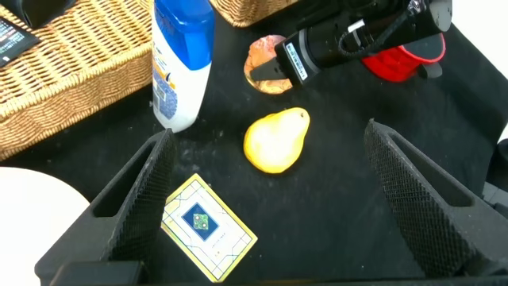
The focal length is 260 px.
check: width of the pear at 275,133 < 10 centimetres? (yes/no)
Yes.
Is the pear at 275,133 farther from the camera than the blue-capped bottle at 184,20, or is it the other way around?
pear
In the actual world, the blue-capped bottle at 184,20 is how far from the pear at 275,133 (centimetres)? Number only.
15.5
